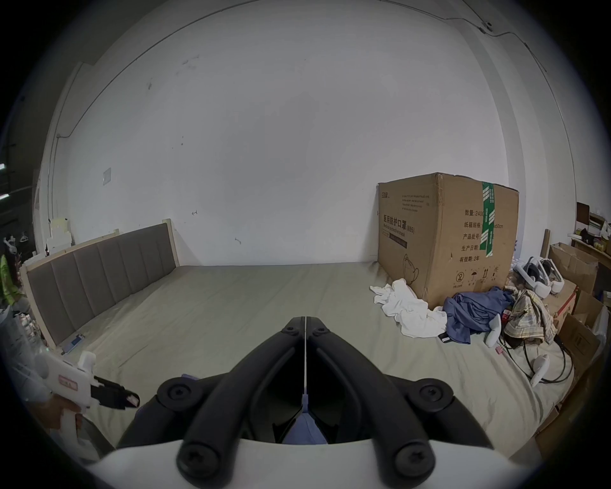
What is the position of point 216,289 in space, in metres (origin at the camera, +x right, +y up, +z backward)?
(-0.452, -0.227, -0.840)

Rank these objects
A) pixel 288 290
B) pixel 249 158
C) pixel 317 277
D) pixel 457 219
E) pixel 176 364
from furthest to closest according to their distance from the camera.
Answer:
pixel 249 158 > pixel 317 277 > pixel 288 290 > pixel 457 219 > pixel 176 364

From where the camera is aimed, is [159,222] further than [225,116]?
Yes

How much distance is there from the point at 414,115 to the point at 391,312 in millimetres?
1234

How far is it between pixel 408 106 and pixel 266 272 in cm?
146.1

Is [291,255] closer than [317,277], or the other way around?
[317,277]

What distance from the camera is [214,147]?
1026 mm

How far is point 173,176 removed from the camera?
1088 millimetres

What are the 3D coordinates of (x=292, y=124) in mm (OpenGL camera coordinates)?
(-76, 754, -965)

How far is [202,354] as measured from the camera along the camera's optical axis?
1.379 feet

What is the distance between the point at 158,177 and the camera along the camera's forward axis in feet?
3.58

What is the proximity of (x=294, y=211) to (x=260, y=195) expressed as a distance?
0.791 feet

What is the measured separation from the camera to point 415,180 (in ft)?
1.90

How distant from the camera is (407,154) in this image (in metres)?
0.96

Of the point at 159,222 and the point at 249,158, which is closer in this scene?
the point at 249,158

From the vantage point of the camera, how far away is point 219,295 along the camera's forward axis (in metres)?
0.78

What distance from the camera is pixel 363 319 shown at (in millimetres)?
574

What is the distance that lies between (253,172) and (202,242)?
0.64 meters

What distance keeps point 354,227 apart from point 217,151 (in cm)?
104.7

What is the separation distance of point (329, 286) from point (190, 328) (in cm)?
62.1

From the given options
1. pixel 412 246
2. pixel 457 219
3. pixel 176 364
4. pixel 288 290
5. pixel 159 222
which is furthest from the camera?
pixel 159 222

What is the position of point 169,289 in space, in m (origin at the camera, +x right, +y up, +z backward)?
(-0.771, -0.253, -0.819)

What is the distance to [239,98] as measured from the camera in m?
0.93
